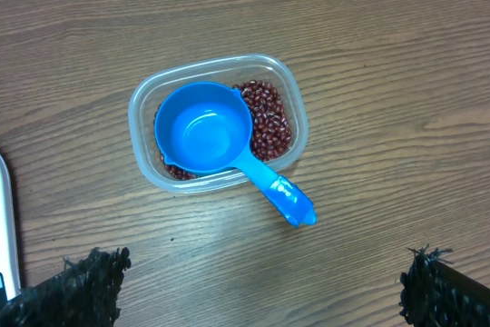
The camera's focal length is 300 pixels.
fingertips to the blue scoop at <203, 125>: 23.3 cm
